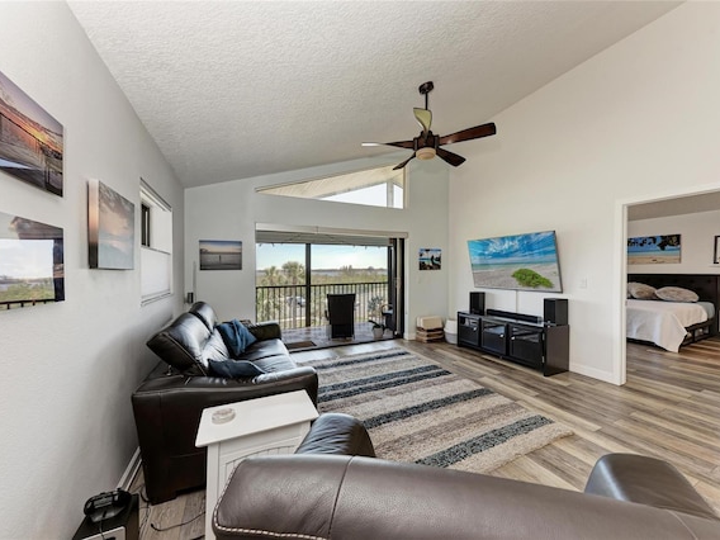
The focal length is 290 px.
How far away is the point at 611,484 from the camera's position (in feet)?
3.04

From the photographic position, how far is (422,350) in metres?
4.58

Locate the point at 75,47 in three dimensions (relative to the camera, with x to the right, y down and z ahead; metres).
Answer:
(-1.22, -0.96, 1.32)

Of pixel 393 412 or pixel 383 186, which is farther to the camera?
pixel 383 186

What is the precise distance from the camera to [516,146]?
422 centimetres

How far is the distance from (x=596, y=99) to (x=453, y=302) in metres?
3.56

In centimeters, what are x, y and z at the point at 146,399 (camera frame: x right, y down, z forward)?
(-111, 68, 159)

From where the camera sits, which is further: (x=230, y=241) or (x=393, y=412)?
(x=230, y=241)

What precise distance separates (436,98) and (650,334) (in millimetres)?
4904

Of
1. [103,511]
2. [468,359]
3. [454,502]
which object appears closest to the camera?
[454,502]

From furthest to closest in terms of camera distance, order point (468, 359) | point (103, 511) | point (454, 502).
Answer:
point (468, 359) > point (103, 511) > point (454, 502)

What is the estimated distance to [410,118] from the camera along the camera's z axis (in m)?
3.34

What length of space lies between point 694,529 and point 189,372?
6.83 ft

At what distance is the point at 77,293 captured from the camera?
52.9 inches

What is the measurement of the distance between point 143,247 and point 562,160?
4.72 m

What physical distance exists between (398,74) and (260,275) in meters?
4.15

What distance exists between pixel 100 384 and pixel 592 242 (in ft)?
15.0

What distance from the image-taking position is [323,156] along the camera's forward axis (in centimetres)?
404

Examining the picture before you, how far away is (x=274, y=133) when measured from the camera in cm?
284

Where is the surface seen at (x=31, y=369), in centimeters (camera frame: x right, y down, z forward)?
(-109, 33, 102)

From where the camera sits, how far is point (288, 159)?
3.76 meters

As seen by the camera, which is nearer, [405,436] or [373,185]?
[405,436]

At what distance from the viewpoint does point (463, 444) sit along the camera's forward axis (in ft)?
6.90
